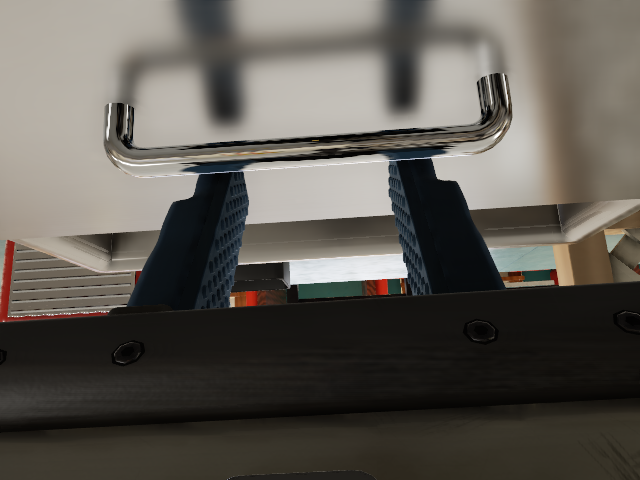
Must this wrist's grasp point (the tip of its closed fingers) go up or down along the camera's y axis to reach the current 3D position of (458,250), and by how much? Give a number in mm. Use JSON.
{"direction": "down", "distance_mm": 24}

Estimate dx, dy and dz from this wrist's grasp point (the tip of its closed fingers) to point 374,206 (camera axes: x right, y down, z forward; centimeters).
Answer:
(2.6, 0.7, 7.2)

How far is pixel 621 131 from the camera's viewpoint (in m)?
0.168

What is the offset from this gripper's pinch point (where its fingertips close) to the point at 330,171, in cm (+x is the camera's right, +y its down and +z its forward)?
(0.5, -0.4, 2.7)

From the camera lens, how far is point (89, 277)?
0.591 metres

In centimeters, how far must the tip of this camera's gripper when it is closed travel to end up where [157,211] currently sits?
9.5

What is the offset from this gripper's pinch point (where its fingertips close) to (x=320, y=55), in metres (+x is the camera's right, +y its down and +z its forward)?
(0.001, -0.021, -0.044)

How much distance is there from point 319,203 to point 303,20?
0.404 ft

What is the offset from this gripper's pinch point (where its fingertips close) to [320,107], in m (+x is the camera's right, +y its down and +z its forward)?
(0.001, -0.015, -0.020)

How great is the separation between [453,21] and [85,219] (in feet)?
0.612

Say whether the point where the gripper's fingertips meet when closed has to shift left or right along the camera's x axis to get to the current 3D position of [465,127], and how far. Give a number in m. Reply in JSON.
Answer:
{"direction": "right", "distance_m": 0.038}

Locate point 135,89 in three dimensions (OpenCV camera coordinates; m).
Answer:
(-0.047, -0.038, 0.129)

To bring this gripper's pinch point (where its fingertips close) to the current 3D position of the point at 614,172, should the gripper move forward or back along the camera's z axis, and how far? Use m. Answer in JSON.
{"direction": "forward", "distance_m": 0.043}

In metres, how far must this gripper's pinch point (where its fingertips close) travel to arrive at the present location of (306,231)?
0.197

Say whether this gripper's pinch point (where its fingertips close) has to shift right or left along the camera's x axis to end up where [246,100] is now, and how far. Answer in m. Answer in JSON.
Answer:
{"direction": "left", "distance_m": 0.019}

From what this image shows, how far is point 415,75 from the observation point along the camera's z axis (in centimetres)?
12.9

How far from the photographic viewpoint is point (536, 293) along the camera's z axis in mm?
76

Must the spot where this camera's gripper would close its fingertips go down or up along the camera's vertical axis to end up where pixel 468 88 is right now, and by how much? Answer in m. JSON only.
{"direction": "up", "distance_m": 0.019}

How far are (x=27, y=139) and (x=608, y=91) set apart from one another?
0.169 m

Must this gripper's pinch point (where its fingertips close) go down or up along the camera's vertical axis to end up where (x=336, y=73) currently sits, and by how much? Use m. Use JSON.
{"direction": "up", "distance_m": 0.019}
